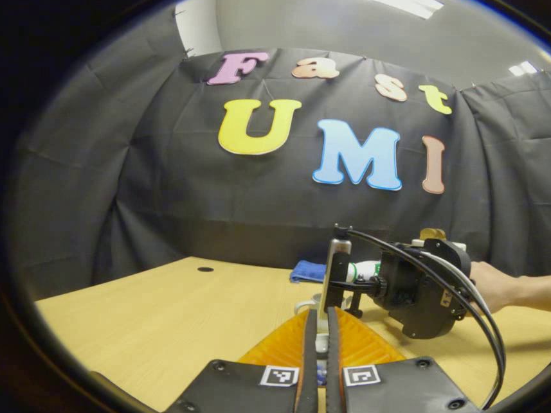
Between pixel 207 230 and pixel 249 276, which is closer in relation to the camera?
pixel 249 276

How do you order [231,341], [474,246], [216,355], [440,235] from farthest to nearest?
1. [474,246]
2. [440,235]
3. [231,341]
4. [216,355]

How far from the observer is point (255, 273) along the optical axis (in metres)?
0.699

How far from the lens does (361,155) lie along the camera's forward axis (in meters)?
0.768

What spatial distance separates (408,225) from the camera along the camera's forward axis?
2.352 feet

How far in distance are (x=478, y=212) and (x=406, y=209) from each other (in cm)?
45.9

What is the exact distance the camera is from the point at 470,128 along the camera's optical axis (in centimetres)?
70.0

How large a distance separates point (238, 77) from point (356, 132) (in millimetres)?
714

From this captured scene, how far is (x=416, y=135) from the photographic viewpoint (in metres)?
0.756

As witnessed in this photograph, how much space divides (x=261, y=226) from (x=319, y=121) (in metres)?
0.559

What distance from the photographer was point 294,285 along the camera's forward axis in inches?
22.96

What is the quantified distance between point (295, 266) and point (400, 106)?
100.6cm

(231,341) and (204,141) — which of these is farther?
(204,141)

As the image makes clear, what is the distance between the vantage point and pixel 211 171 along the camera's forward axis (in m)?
0.821

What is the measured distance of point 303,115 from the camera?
821 millimetres

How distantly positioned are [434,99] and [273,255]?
51.34 inches

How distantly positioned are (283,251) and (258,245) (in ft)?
0.332

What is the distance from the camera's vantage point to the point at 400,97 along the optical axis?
78.9 centimetres

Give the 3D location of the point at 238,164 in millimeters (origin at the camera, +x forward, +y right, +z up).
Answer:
(818, -156, 192)

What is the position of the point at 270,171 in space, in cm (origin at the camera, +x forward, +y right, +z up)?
(80.1, -2.1, 15.8)

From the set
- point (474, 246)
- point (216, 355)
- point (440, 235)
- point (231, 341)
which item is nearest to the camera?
point (216, 355)

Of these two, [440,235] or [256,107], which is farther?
[256,107]

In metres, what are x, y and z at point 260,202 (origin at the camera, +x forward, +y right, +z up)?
(0.789, -0.060, 0.020)
